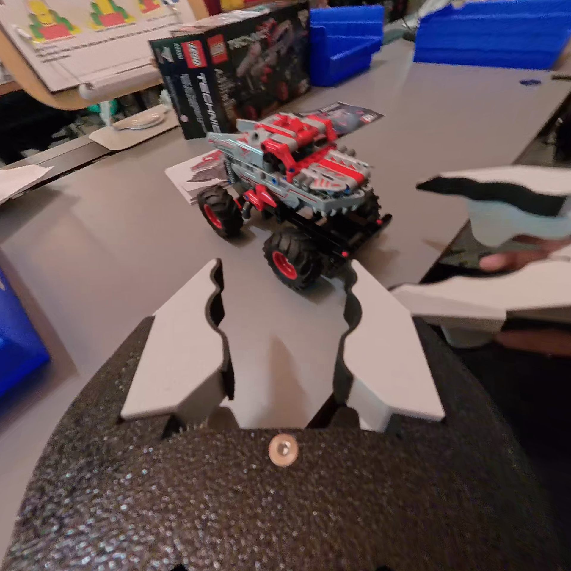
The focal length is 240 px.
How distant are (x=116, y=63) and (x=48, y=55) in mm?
87

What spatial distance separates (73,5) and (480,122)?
2.130 feet

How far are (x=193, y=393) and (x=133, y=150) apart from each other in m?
0.573

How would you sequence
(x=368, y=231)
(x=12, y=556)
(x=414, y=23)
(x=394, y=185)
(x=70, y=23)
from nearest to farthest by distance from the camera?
(x=12, y=556) → (x=368, y=231) → (x=394, y=185) → (x=70, y=23) → (x=414, y=23)

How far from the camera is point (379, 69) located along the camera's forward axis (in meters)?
0.606

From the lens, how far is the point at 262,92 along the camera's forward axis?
18.57 inches

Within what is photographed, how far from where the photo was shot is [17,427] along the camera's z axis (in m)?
0.183

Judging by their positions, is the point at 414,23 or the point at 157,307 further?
the point at 414,23

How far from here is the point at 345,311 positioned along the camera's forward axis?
0.367 feet

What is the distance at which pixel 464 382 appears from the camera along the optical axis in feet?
0.223

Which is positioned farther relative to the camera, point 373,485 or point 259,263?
point 259,263

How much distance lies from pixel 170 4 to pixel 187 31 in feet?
0.380

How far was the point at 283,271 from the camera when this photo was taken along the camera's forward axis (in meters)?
0.216

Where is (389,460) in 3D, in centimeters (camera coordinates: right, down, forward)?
(2.1, 3.5, 4.9)

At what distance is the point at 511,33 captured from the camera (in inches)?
19.34

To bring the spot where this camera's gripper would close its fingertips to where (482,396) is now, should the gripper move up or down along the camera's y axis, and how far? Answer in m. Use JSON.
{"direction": "down", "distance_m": 0.044}

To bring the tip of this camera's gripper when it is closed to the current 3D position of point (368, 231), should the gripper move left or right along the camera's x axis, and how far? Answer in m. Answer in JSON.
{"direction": "right", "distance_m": 0.070}

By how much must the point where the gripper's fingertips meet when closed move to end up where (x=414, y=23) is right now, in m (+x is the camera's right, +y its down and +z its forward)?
(0.533, -1.073, 0.840)

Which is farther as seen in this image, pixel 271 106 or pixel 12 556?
pixel 271 106

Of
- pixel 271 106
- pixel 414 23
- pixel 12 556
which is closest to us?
pixel 12 556

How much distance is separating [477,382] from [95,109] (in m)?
2.576

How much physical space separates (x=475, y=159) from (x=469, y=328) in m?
0.328

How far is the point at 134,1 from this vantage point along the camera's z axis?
1.292 ft

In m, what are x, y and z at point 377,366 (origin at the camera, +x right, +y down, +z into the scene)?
(0.028, 0.024, 0.072)

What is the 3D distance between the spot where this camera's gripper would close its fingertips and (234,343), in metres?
0.093

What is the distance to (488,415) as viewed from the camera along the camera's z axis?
6.0cm

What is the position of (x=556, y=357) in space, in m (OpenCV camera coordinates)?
(0.214, 0.057, 0.189)
